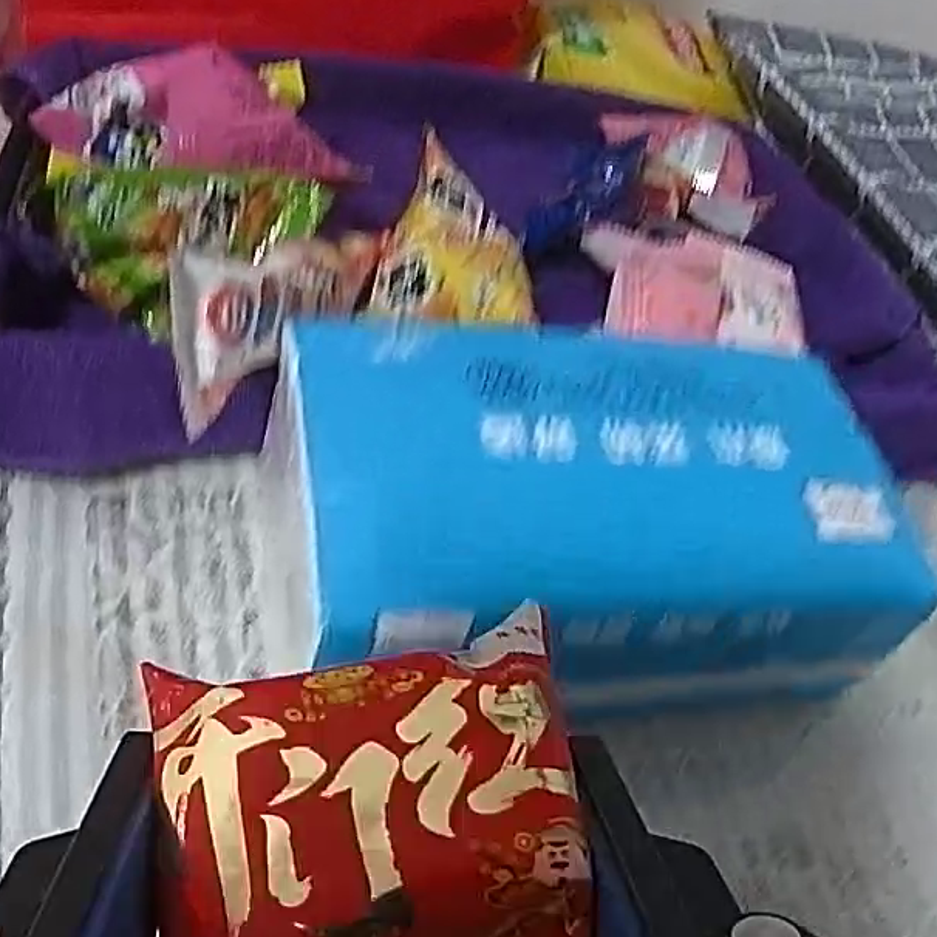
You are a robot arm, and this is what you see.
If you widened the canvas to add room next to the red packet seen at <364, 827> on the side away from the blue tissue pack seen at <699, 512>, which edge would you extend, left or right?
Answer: Left.
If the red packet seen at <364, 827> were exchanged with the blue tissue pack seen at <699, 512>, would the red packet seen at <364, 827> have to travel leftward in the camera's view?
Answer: No.
